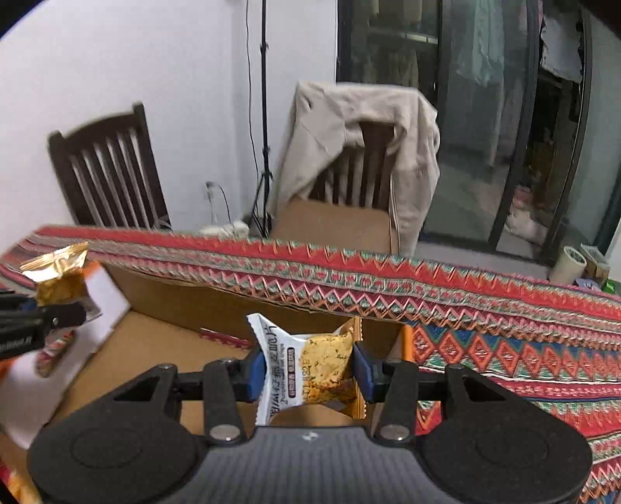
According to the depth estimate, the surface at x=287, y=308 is 22.3 cm from the camera.
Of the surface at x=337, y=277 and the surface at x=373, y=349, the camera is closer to the surface at x=373, y=349.
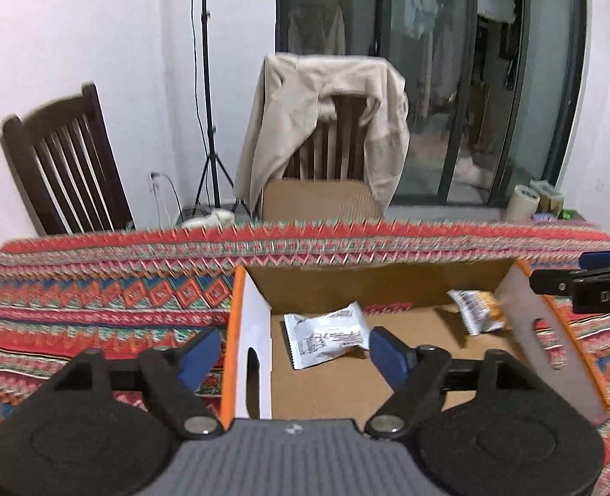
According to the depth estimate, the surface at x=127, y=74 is 97.4 cm from the camera.
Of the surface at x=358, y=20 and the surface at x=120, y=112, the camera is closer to the surface at x=120, y=112.
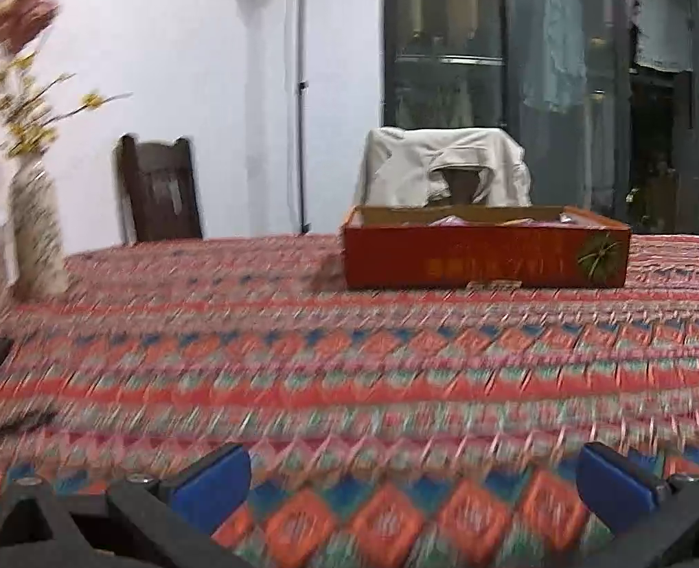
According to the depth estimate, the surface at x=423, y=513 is 19.9 cm from the camera.
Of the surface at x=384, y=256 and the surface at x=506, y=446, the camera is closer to the surface at x=506, y=446.
